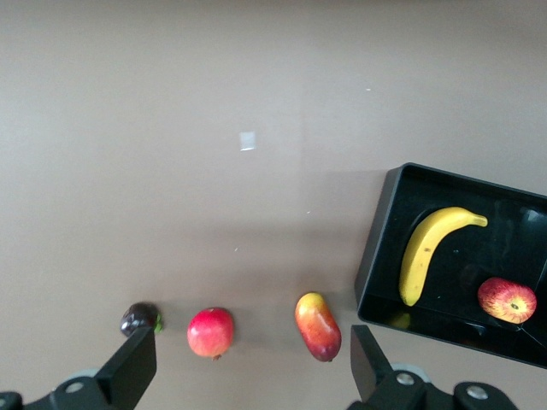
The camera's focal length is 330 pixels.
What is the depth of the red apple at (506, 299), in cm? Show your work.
Physical span: about 6.1 cm
Edge pixels: (500, 319), (512, 282)
Span in pixels = sqrt((512 - 500)^2 + (319 - 282)^2) = 39 px
Depth = focal length * physical span / span in pixels = 330 * 6.1 / 39 = 51.6 cm
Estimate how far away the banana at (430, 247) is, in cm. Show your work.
Physical span: about 15.9 cm
Edge pixels: (399, 283), (466, 209)
Span in pixels = sqrt((466 - 399)^2 + (283 - 209)^2) = 100 px
Depth = focal length * physical span / span in pixels = 330 * 15.9 / 100 = 52.5 cm
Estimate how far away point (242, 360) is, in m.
0.615
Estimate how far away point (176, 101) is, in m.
0.558
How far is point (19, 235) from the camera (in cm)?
60.9
